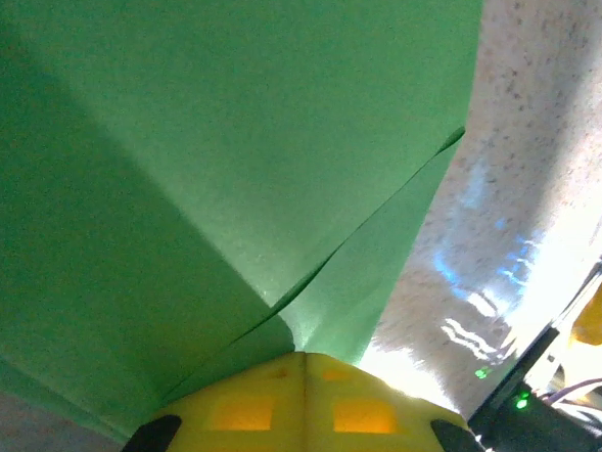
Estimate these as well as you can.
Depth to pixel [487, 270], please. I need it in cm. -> Approximately 16.3cm.
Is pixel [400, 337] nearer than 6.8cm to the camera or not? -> No
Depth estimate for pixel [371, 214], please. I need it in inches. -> About 3.4in from the camera.
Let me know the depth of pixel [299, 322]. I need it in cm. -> About 8.6cm from the camera.
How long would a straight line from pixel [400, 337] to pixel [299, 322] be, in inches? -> Roughly 2.3in in a straight line.
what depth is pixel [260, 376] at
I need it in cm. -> Roughly 7.7cm from the viewpoint.
